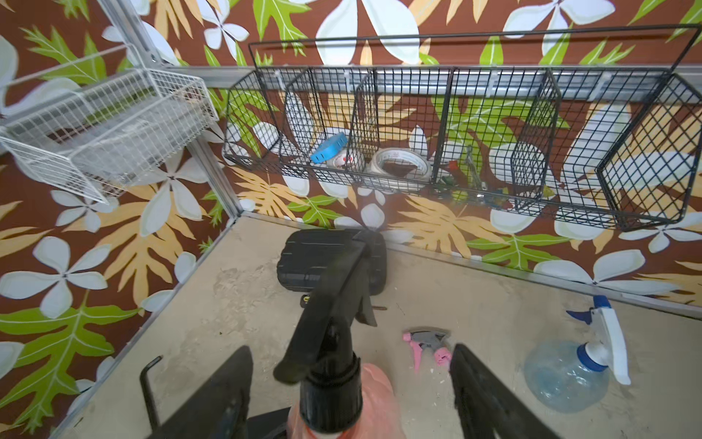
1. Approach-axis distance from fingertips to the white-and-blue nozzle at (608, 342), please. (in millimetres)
147 millimetres
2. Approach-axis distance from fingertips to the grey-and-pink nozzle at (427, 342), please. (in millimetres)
263 millimetres
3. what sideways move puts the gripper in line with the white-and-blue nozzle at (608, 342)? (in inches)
right: 12.4 inches
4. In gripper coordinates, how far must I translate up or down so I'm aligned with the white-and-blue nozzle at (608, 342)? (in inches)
down: 6.8 inches
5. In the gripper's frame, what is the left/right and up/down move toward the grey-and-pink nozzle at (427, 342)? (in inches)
right: 5.8 inches / down: 12.6 inches
